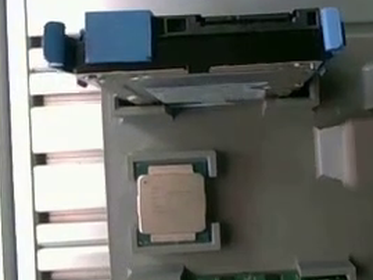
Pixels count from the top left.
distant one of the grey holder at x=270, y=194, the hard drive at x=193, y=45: grey holder
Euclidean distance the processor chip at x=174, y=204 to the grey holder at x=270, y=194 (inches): 2.5
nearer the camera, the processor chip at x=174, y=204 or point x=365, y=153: point x=365, y=153
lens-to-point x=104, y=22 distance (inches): 8.6
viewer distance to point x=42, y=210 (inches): 15.2
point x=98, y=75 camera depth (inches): 9.0
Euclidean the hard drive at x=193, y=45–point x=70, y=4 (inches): 7.6
